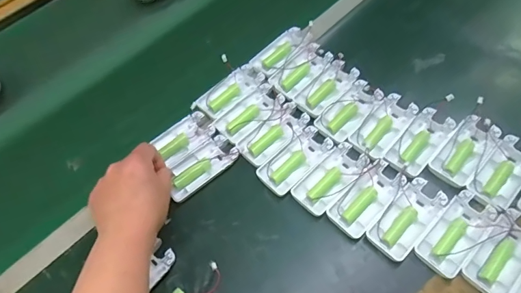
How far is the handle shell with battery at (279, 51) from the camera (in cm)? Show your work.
Opposite edges: (257, 72), (307, 27)
True size ≈ 9.6 cm
Size in the image = √((307 - 257)² + (72 - 27)²) = 67 px
Focal length ≈ 390 px
Distance = focal length · true size / size in the image = 390 · 9.6 / 67 = 55.9 cm
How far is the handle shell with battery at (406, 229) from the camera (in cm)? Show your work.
Opposite edges: (441, 190), (386, 256)
True size ≈ 9.3 cm
Size in the image = √((441 - 386)² + (256 - 190)²) = 86 px
Distance = focal length · true size / size in the image = 390 · 9.3 / 86 = 42.2 cm
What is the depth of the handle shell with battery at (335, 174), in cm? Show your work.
Opposite edges: (307, 210), (365, 156)
True size ≈ 9.3 cm
Size in the image = √((365 - 307)² + (210 - 156)²) = 79 px
Distance = focal length · true size / size in the image = 390 · 9.3 / 79 = 45.9 cm
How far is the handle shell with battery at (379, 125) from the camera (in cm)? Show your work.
Opposite edges: (400, 95), (354, 148)
True size ≈ 8.7 cm
Size in the image = √((400 - 354)² + (148 - 95)²) = 70 px
Distance = focal length · true size / size in the image = 390 · 8.7 / 70 = 48.5 cm
